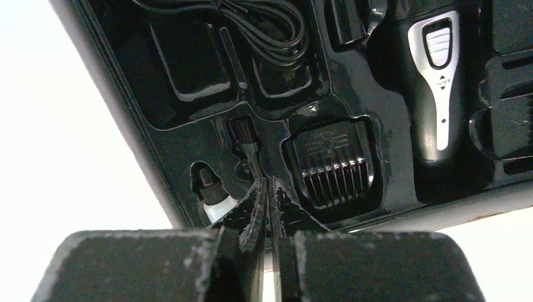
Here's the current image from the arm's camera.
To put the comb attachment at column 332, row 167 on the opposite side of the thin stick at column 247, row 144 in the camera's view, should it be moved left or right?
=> Left.
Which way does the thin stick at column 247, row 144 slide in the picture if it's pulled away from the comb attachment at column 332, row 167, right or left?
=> Left.
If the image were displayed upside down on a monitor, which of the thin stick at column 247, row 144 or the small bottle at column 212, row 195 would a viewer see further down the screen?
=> The thin stick.
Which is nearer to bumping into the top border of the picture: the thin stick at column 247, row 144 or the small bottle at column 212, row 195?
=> The thin stick.
